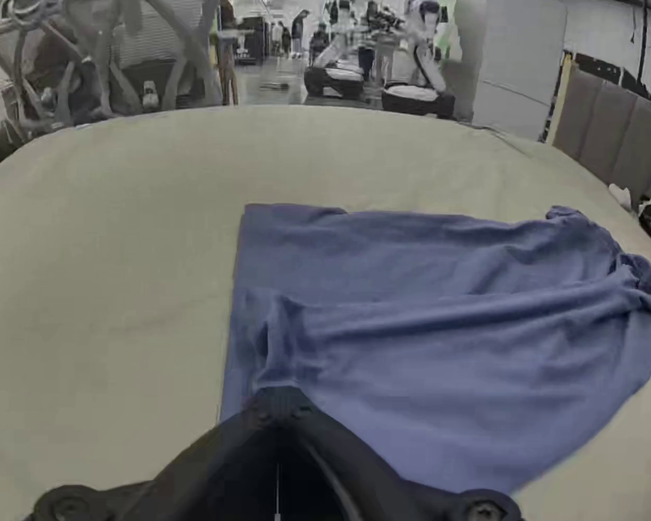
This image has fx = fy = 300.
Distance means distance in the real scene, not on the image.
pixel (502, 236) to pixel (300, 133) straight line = 43.3 centimeters
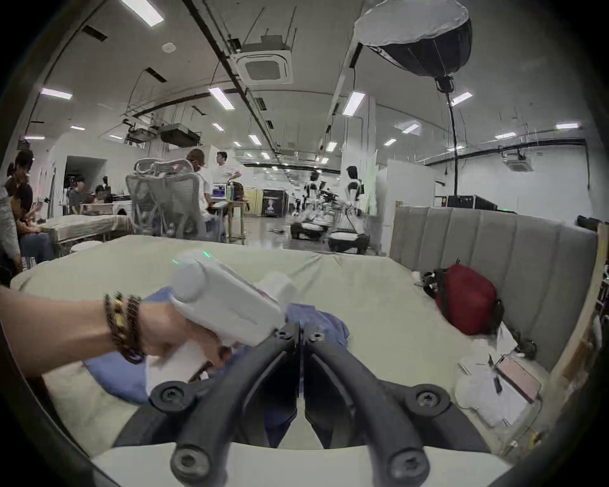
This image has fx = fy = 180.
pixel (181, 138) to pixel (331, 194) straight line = 647.4 centimeters
